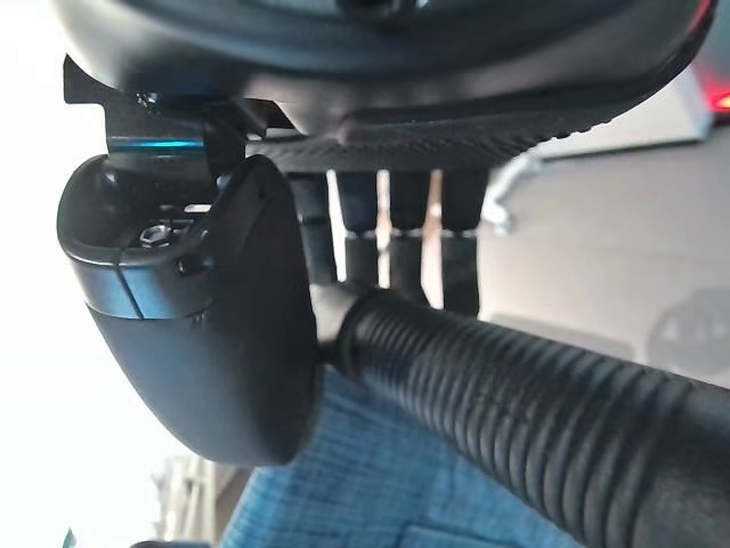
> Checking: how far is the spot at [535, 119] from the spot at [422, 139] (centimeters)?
~2.0 cm
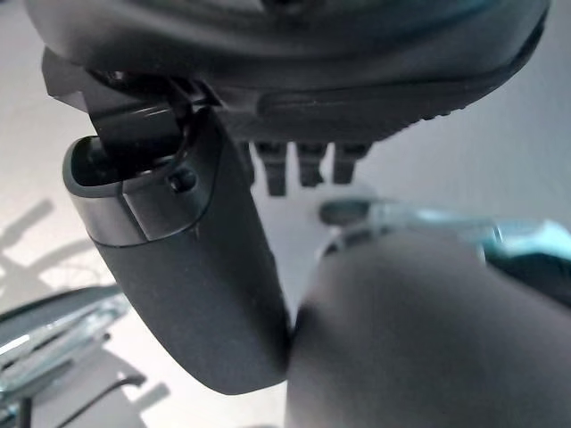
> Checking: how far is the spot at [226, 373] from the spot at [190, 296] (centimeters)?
~4.4 cm
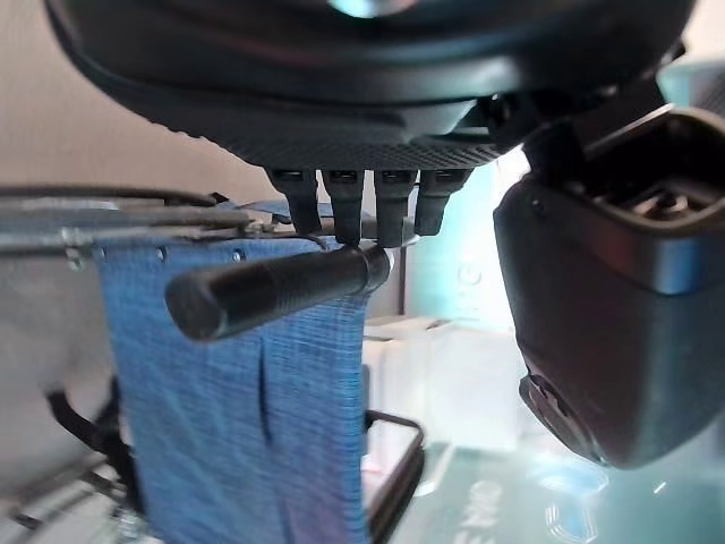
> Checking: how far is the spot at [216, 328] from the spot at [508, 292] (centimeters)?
~9.5 cm
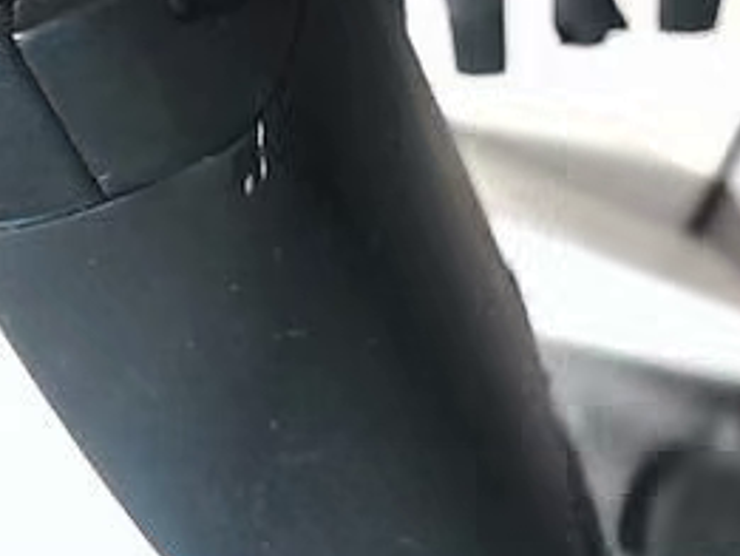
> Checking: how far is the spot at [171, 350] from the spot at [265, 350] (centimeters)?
~0.8 cm
